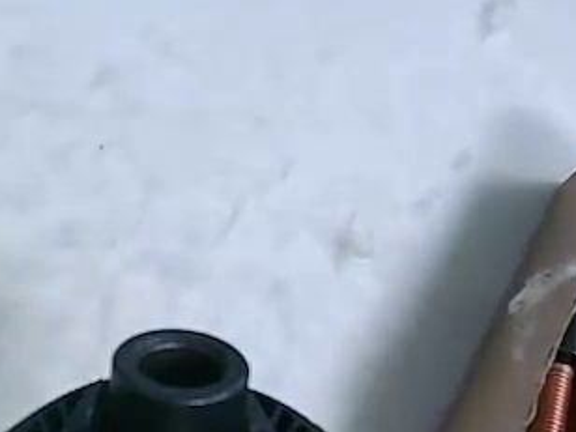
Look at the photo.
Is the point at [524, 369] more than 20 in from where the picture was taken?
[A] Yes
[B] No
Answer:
[B]
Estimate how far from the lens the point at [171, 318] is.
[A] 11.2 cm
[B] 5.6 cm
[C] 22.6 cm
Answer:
[C]
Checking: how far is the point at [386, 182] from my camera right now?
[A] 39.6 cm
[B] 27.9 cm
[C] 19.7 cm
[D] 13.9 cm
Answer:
[B]
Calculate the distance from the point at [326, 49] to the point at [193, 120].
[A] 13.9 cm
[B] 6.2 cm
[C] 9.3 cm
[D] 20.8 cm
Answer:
[B]
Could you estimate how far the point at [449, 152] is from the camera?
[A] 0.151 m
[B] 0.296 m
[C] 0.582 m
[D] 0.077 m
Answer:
[B]
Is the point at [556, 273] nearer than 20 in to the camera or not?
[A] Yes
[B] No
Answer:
[A]
